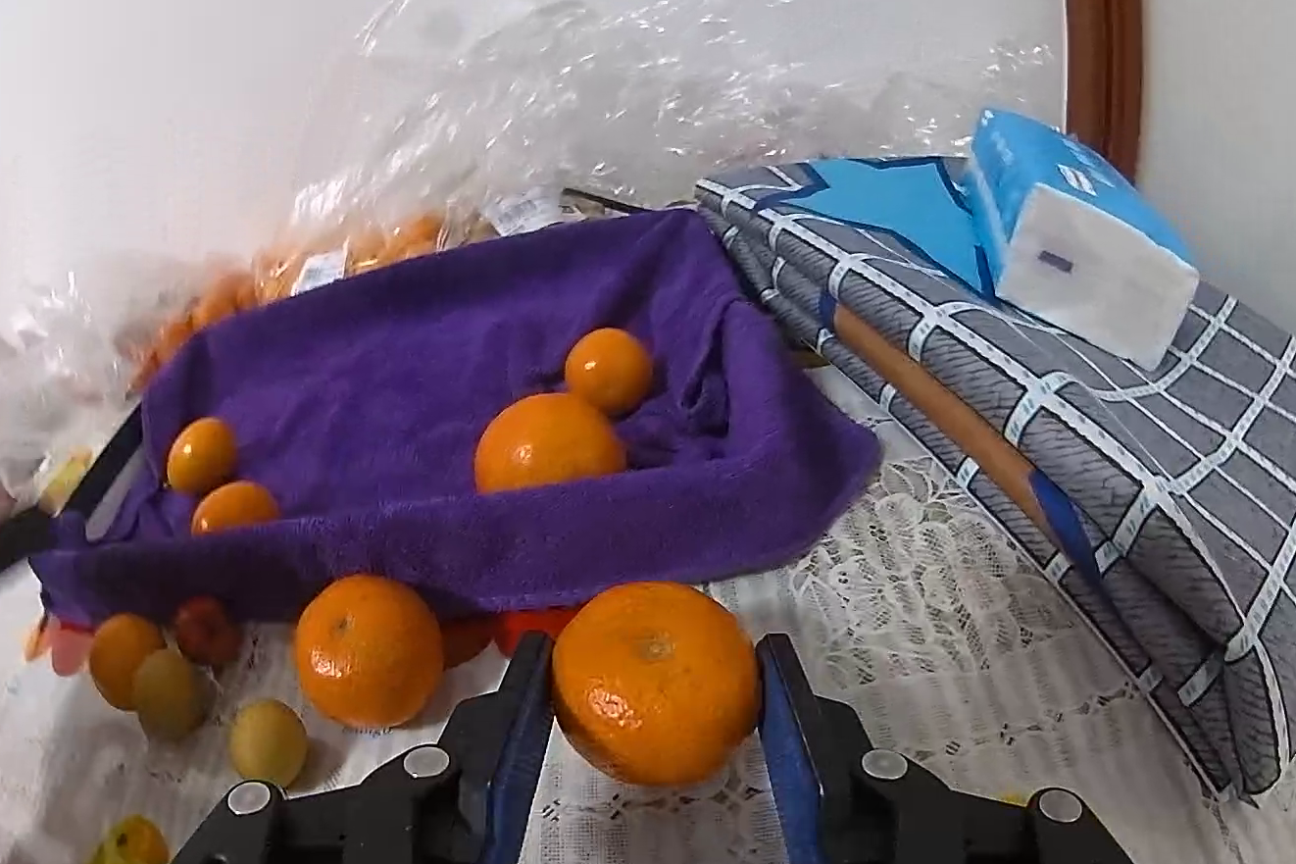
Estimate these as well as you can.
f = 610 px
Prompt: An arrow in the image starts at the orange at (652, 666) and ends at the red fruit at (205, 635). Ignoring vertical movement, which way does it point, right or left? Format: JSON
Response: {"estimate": "left"}

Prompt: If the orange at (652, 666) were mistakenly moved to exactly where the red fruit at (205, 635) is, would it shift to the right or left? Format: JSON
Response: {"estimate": "left"}

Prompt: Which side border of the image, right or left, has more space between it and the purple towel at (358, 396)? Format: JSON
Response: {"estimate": "right"}

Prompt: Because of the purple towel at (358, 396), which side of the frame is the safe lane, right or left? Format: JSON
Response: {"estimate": "right"}

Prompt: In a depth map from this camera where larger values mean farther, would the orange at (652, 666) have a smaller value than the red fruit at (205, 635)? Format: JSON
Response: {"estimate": "yes"}

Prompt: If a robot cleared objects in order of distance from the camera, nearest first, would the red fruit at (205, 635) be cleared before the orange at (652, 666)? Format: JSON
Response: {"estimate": "no"}

